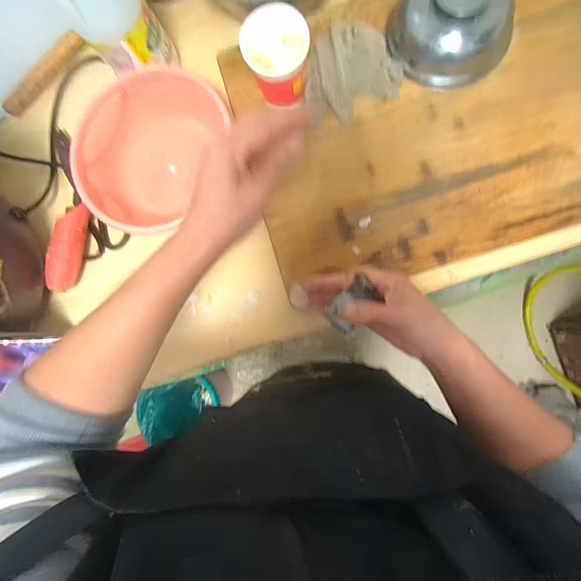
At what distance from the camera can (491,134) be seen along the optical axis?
0.402 meters

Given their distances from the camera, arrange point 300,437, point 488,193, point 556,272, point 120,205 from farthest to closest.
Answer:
point 556,272 → point 120,205 → point 488,193 → point 300,437

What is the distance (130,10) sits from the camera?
0.395 meters

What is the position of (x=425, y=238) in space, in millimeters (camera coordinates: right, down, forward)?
(162, -63, 402)

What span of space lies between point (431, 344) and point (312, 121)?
311mm

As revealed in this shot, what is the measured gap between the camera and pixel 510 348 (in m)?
1.173

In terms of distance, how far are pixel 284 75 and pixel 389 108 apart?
140 mm

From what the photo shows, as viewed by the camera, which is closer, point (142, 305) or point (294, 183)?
point (142, 305)

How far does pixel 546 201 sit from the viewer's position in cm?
38.4

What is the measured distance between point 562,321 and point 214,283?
116.9 centimetres

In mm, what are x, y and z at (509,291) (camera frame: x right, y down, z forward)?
(749, 4, 1145)

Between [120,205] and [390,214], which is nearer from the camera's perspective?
[390,214]

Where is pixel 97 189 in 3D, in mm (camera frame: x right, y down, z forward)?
(-282, -148, 489)

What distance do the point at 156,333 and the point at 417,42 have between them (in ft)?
1.456

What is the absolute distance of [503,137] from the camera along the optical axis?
400 millimetres

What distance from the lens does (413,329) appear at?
304 mm

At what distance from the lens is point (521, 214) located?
15.12 inches

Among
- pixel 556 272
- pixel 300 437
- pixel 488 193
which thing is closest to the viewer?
pixel 300 437

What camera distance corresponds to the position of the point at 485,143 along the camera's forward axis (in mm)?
401

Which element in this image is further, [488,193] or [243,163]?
[488,193]

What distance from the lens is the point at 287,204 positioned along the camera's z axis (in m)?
0.430

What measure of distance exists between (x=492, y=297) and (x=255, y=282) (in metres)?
1.011

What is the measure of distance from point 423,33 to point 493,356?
109.3cm
